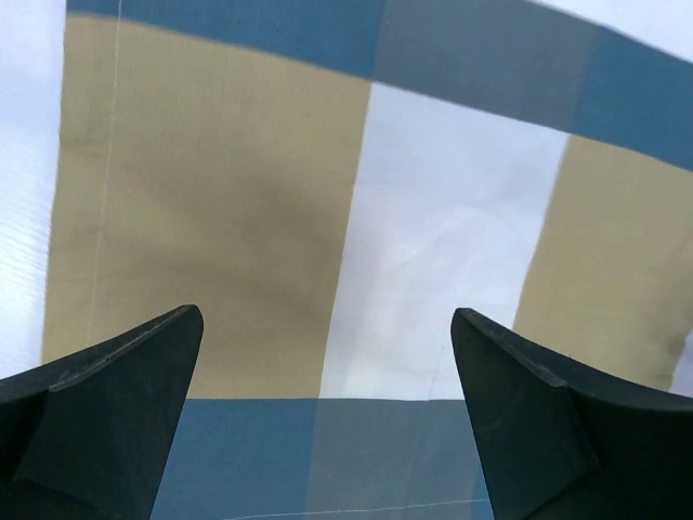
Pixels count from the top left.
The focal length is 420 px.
### Based on this photo, what's the distance between the spot at column 88, row 190 and the checks @ column 218, row 217? [inches]
approximately 2.6 inches

### Based on this photo, what's the distance between the spot at column 205, row 304 and the spot at column 439, row 115? [inches]
approximately 7.0 inches

### Based on this photo, what's the distance between the spot at column 178, row 262 and the spot at column 495, row 346? [inches]
approximately 7.1 inches

### Based on this photo, what's the distance between the spot at column 21, row 424 and the spot at column 218, row 493? [inches]
approximately 9.6 inches

### Which would the camera see as farther away: the spot at column 205, row 304 or the spot at column 21, row 424?
the spot at column 205, row 304

### What depth does the camera see the checks @ column 218, row 217 at? [inches]
approximately 9.2 inches

### Check whether the distance from the camera to the spot at column 178, row 262 is below 5 inches. (yes/no)
no

